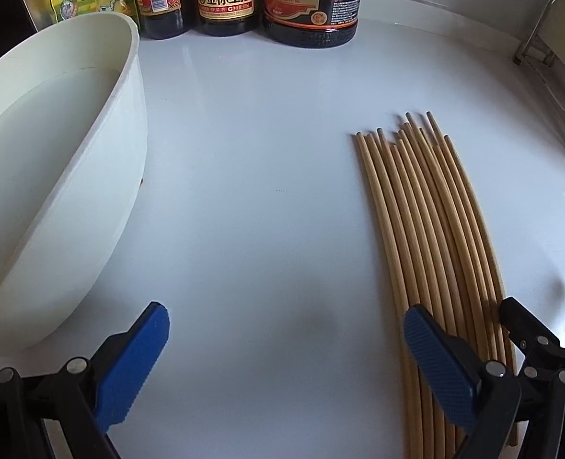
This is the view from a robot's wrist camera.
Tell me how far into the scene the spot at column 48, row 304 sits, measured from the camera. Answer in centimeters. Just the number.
10.0

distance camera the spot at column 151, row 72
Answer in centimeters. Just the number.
23.4

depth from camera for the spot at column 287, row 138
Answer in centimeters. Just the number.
19.7

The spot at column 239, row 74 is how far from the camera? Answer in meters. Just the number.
0.229

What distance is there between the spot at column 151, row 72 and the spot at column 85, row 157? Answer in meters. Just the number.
0.195

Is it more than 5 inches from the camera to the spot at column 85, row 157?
no

